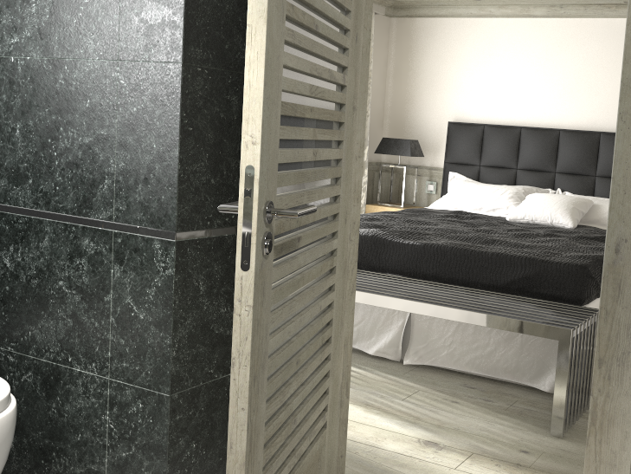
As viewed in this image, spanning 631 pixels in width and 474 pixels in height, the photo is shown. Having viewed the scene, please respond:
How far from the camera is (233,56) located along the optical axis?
8.91 feet

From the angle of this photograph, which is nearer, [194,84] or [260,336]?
[260,336]

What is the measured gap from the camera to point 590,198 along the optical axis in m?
6.43

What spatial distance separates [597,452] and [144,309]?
1564 mm

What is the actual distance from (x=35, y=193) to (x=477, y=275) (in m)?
2.56

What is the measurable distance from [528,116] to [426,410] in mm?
4103

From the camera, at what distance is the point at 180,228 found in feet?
8.62

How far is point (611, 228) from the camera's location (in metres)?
2.16

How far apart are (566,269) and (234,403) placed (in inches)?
108

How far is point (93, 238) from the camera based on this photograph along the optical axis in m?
2.84

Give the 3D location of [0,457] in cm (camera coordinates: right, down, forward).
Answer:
(-97, 69, 263)

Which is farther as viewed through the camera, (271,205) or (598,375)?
(598,375)

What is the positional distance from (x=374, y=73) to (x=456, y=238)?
335 cm

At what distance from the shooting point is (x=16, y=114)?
3022mm

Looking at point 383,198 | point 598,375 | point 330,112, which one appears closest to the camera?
point 598,375

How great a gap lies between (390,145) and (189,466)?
528cm

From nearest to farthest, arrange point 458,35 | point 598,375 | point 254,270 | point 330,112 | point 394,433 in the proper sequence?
1. point 254,270
2. point 598,375
3. point 330,112
4. point 394,433
5. point 458,35

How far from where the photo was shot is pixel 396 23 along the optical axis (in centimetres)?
800

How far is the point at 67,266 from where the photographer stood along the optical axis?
2.93m

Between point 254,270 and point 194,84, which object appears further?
point 194,84

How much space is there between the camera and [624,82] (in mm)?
2096

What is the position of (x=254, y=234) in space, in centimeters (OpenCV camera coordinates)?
(-15, -1, 198)

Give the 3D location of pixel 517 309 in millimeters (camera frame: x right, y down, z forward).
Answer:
(1081, 397, 3985)
